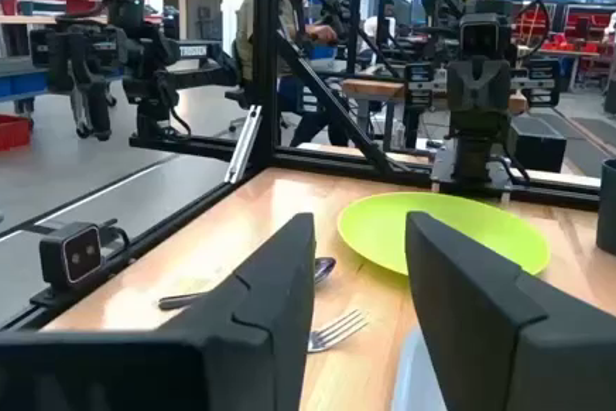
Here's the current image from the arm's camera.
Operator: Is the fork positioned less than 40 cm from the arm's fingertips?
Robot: Yes
